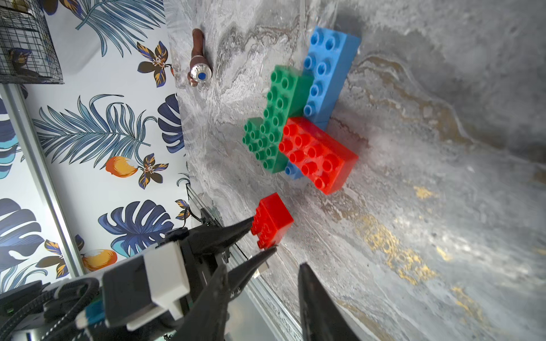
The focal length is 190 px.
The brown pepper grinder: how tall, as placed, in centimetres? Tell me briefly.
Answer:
It stands 3.7 centimetres high.
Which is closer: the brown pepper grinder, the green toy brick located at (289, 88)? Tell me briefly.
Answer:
That would be the green toy brick.
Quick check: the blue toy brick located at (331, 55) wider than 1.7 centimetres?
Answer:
Yes.
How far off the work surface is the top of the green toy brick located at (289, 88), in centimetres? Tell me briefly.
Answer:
It reaches 4.3 centimetres.
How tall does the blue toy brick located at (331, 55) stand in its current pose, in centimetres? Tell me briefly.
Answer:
It stands 2.5 centimetres high.
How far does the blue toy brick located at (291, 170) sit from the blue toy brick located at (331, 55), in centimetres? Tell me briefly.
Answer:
Straight line: 10.1 centimetres.
